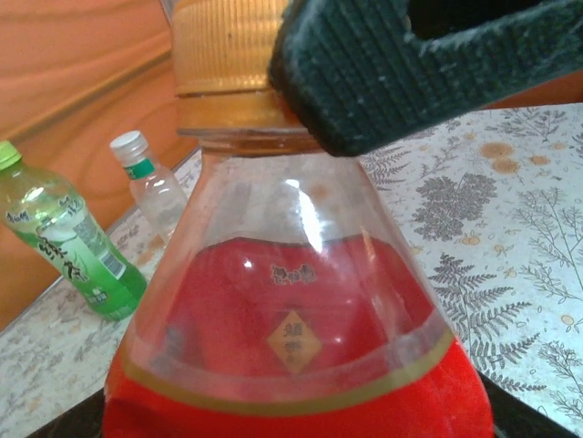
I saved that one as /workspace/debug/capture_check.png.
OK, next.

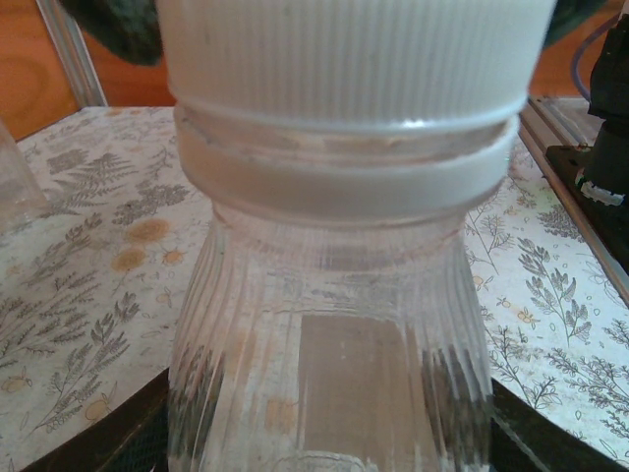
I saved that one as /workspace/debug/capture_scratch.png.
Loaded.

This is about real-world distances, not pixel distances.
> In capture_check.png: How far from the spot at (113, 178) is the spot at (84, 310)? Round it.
Straight line: 0.28 m.
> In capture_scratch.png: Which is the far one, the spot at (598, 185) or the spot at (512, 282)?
Probably the spot at (598, 185).
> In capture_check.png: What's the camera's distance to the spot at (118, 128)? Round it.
Estimated at 0.65 m.
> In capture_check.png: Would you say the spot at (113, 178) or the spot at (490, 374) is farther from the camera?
The spot at (113, 178) is further.
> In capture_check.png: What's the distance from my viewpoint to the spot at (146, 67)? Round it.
I'd estimate 0.69 m.
